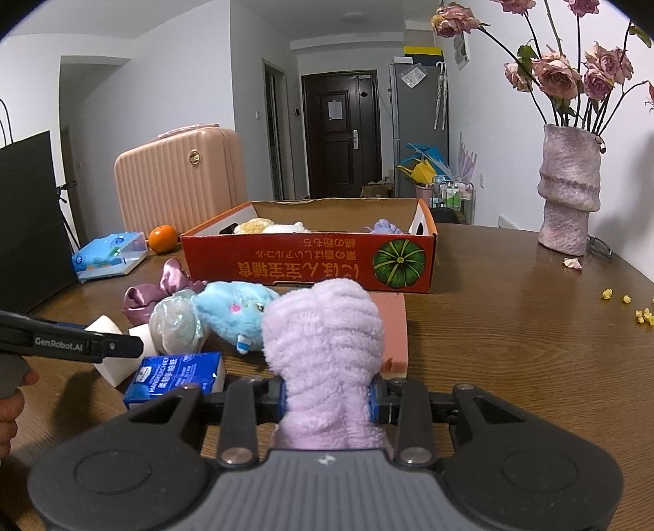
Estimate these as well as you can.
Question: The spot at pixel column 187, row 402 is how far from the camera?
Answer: It's 7.7 cm away.

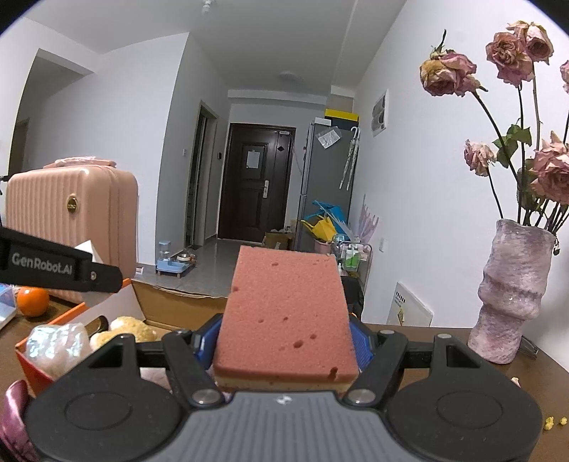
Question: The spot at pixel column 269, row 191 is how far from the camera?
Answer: It's 452.5 cm away.

